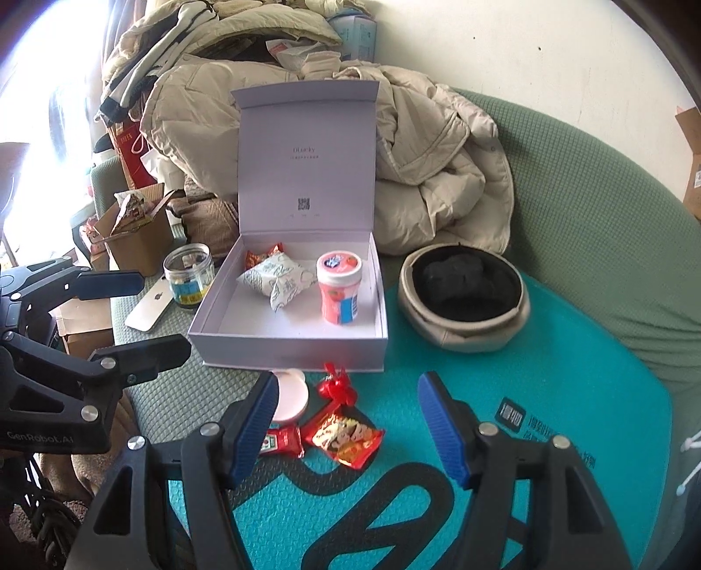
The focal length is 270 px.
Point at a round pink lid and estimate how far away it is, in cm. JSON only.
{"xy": [290, 395], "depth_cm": 25.7}
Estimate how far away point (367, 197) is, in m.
0.403
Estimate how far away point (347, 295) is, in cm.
31.5
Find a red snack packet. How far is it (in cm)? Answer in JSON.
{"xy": [344, 436], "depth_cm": 22.7}
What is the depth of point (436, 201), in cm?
41.3
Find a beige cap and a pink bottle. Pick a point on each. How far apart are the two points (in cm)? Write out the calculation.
Beige cap: at (465, 298), depth ≈ 31.0 cm
Pink bottle: at (340, 287), depth ≈ 30.2 cm
Difference across the image ≈ 15.3 cm
Depth difference = 31.0 - 30.2 = 0.8 cm
Distance = √(difference across the image² + depth difference²) = √(15.3² + 0.8²) = 15.3 cm
